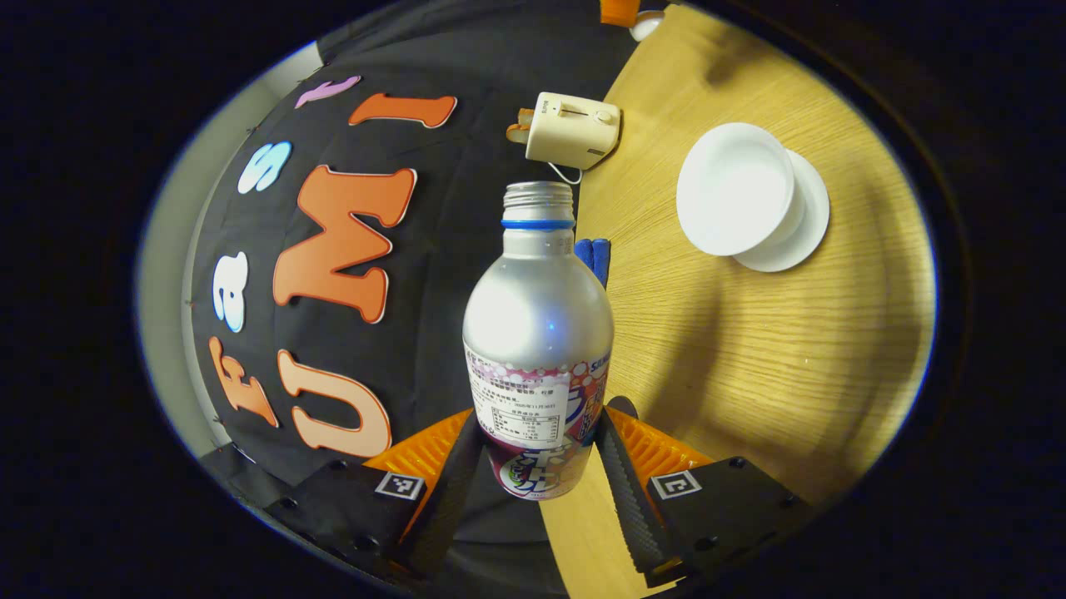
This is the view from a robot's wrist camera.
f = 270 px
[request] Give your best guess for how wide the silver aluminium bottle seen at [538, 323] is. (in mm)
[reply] 54 millimeters.
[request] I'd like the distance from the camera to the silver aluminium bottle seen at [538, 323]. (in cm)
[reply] 8.3 centimeters.
